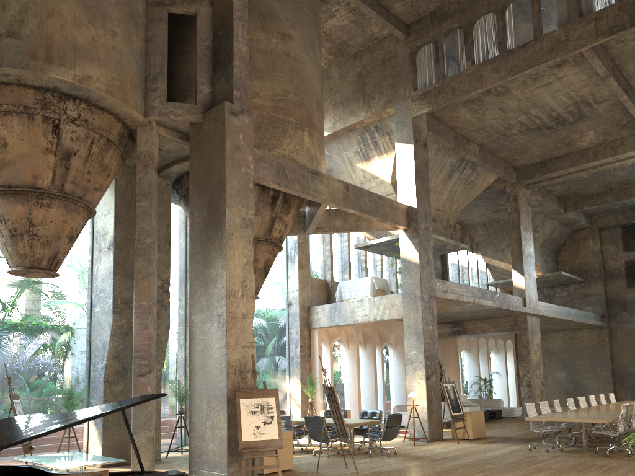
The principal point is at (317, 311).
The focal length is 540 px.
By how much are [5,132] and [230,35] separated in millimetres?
4134

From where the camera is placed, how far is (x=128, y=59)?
30.6 feet

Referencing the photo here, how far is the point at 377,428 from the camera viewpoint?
38.2 feet

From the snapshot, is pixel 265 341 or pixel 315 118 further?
pixel 265 341

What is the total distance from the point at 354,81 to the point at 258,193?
677 centimetres

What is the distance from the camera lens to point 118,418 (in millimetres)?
11393

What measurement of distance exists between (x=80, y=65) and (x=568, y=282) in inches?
975

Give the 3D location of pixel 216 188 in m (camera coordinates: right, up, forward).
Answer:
(-1.73, 2.12, 9.38)

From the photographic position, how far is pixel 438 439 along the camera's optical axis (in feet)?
46.9

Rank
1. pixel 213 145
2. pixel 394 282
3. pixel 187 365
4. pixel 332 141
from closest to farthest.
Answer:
pixel 213 145
pixel 187 365
pixel 332 141
pixel 394 282

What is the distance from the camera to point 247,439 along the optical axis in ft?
27.4

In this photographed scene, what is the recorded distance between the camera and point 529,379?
1960 cm

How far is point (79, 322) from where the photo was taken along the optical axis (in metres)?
45.1

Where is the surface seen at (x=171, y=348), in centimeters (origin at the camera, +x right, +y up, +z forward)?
(-1215, -308, 4533)

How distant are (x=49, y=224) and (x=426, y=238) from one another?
9.46 metres

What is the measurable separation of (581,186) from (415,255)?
1218cm

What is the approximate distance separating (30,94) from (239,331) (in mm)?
4945

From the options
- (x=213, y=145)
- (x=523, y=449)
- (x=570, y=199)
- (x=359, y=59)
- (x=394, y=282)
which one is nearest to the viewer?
(x=213, y=145)

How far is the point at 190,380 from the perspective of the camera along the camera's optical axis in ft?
31.1

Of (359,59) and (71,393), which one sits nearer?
(71,393)

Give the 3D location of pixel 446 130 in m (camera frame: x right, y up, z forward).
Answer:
(3.99, 5.59, 16.81)

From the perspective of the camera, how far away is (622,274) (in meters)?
26.4

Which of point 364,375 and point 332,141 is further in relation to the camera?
point 364,375
